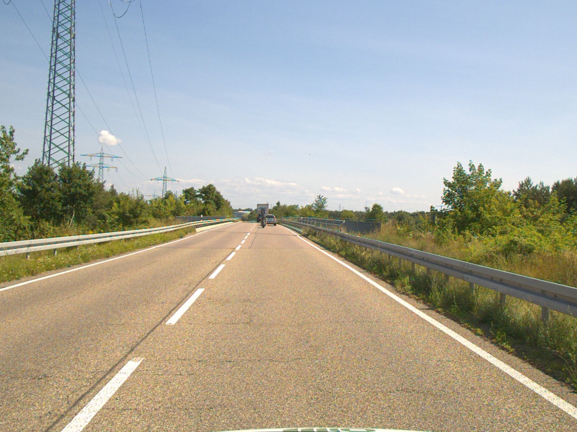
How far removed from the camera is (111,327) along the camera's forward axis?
320 inches

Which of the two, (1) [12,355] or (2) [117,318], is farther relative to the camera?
(2) [117,318]

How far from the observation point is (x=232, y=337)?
744cm

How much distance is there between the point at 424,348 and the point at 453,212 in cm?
2474

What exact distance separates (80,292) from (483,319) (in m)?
7.63

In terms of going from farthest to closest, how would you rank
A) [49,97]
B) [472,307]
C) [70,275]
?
[49,97] → [70,275] → [472,307]

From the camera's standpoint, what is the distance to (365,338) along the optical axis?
741 centimetres

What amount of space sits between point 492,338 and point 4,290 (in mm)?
9281

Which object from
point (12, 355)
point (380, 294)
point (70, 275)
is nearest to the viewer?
point (12, 355)

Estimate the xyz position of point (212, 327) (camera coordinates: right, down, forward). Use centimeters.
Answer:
(-106, 148, 809)

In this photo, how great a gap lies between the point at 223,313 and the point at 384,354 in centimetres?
345

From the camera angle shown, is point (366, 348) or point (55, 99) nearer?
point (366, 348)

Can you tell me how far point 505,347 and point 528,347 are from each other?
0.28 metres

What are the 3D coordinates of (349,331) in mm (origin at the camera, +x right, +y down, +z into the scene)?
(830, 1488, 7865)

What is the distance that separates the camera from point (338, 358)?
249 inches

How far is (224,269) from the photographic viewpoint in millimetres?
16564

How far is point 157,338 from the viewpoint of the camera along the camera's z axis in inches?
287

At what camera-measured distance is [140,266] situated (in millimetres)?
17619

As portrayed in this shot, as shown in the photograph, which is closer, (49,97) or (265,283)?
(265,283)

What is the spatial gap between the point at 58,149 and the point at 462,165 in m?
46.6

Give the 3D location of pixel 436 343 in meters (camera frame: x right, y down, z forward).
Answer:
(1.80, 1.49, 7.06)

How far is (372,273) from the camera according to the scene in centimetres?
1537

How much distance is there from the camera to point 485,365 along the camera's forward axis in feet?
19.7
